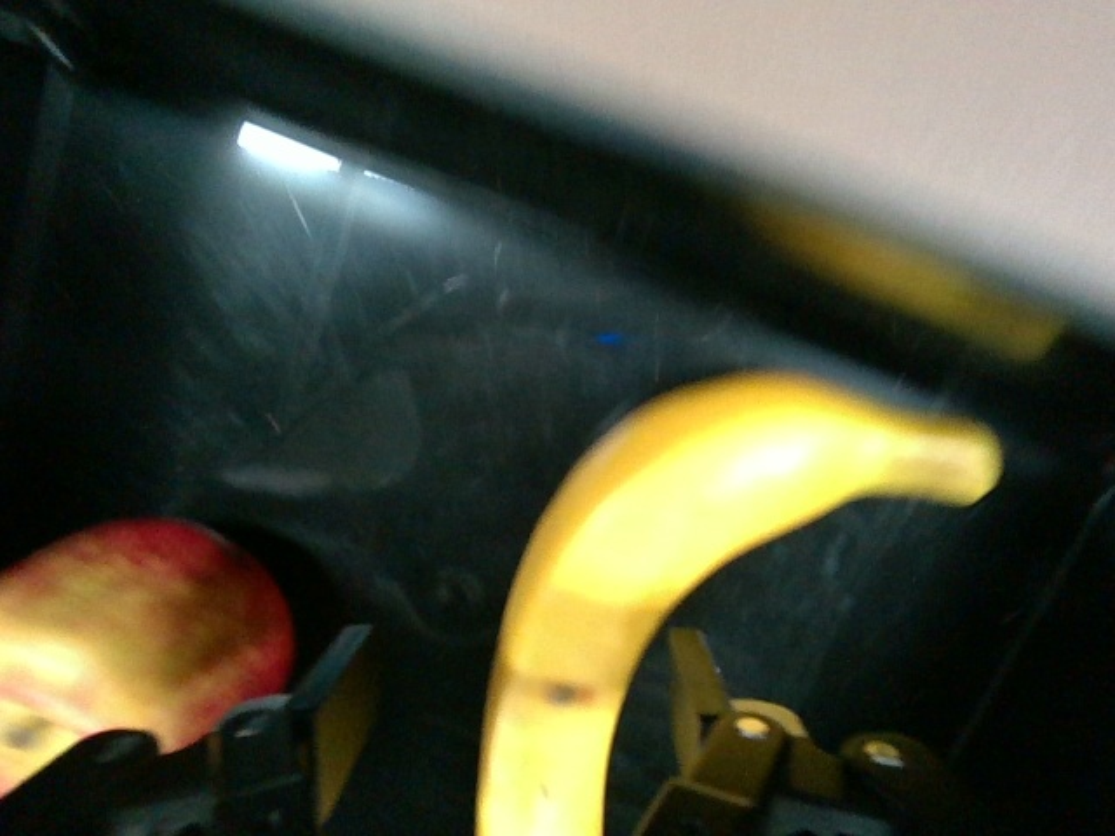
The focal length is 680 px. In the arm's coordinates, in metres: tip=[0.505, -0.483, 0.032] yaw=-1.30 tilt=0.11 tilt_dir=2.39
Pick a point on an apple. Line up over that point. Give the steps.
Apple: at (148, 626)
Going straight down, the gripper lands at: (520, 680)
Error right in the picture: about -0.079 m
Error up in the picture: about 0.021 m
Picture right, in the arm's axes = (cos(yaw), sin(yaw)) = (cos(-1.30), sin(-1.30)) = (0.267, -0.964)
Picture up, in the arm's axes = (-sin(yaw), cos(yaw)) = (0.964, 0.267)
Move = error right * picture right + error up * picture up = -0.079 * (0.267, -0.964) + 0.021 * (0.964, 0.267) = (-0.001, 0.082) m
Goal = tip + move = (0.505, -0.483) + (-0.001, 0.082) = (0.504, -0.401) m
Distance to move = sqrt((-0.001)^2 + 0.082^2) = 0.082 m
Lined up to begin with (within 0.02 m)? 0.082 >= 0.02, so no
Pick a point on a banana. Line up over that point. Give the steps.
Banana: at (725, 462)
Going straight down, the gripper lands at: (520, 680)
Error right in the picture: about 0.047 m
Error up in the picture: about 0.056 m
Picture right, in the arm's axes = (cos(yaw), sin(yaw)) = (cos(-1.30), sin(-1.30)) = (0.267, -0.964)
Picture up, in the arm's axes = (-sin(yaw), cos(yaw)) = (0.964, 0.267)
Move = error right * picture right + error up * picture up = 0.047 * (0.267, -0.964) + 0.056 * (0.964, 0.267) = (0.067, -0.030) m
Goal = tip + move = (0.505, -0.483) + (0.067, -0.030) = (0.572, -0.513) m
Distance to move = sqrt(0.067^2 + (-0.030)^2) = 0.073 m
Lined up to begin with (within 0.02 m)? 0.073 >= 0.02, so no
